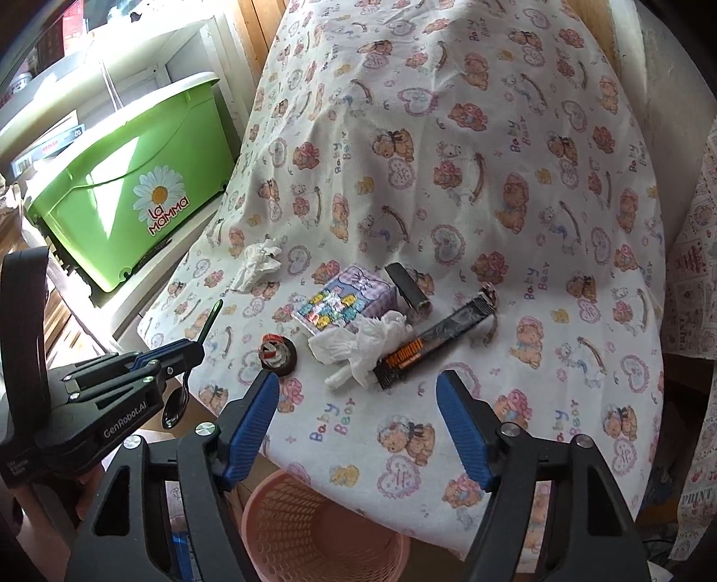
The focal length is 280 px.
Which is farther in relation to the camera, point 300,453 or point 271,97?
point 271,97

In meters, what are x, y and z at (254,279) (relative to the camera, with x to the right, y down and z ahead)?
(-0.117, -0.026, 0.296)

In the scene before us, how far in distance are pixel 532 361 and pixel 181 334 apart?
0.35m

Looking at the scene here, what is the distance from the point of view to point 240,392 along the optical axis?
209 millimetres

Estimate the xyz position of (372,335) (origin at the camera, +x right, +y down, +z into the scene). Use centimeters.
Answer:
(0.9, 2.2, 18.0)

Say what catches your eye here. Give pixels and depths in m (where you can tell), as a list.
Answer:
- spoon (209,323)
- crumpled white tissue (363,343): 0.178 m
- pink basket (323,533): 0.419 m
- dark snack wrapper (430,345): 0.190 m
- dark tube (408,287): 0.213 m

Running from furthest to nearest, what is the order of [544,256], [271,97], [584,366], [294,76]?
[271,97] → [294,76] → [544,256] → [584,366]

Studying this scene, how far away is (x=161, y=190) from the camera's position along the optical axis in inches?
15.12

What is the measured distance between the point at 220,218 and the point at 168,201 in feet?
0.47

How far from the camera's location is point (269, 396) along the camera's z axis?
0.332 ft

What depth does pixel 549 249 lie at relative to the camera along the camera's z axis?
19.1 centimetres

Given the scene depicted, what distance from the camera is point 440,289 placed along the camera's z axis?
228 millimetres

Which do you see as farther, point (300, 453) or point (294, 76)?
point (294, 76)

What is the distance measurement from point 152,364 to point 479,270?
26.0cm

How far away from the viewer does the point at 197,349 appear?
184 mm

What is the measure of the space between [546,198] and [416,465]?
0.739 ft

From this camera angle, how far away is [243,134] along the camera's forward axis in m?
0.53

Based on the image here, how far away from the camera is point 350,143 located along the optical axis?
0.712 ft
